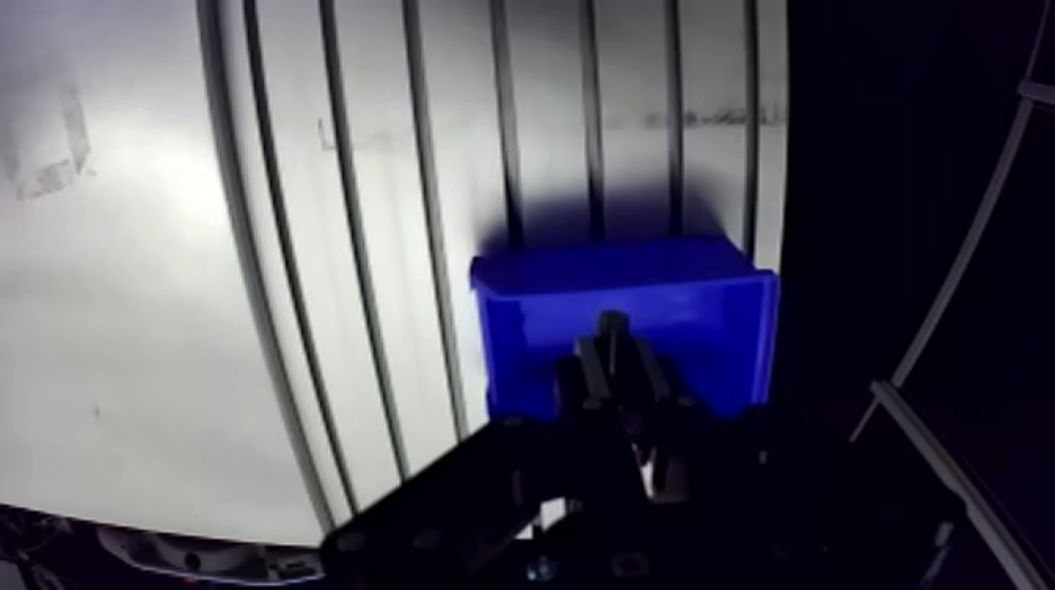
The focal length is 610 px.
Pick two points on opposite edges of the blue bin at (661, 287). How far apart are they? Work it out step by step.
Physical size ≈ 16.7 cm
Edge pixels: (484, 329), (775, 327)
Size in pixels = √((775 - 484)² + (329 - 327)²) = 291 px
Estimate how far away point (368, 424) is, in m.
0.43
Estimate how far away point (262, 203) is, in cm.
36.2
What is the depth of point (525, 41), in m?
0.32
